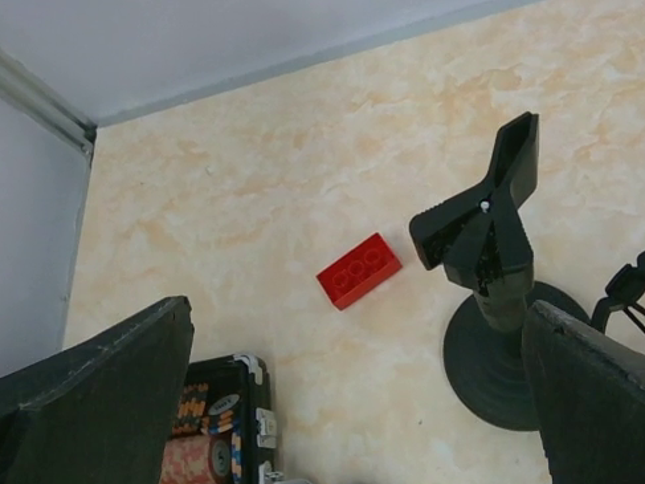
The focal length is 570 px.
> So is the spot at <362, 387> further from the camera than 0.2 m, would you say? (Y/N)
Y
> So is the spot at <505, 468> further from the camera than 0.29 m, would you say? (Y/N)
Y
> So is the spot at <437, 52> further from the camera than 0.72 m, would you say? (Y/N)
N
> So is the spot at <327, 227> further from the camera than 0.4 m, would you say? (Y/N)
Y
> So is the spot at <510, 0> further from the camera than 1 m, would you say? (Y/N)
N
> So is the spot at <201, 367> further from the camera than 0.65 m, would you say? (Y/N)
N
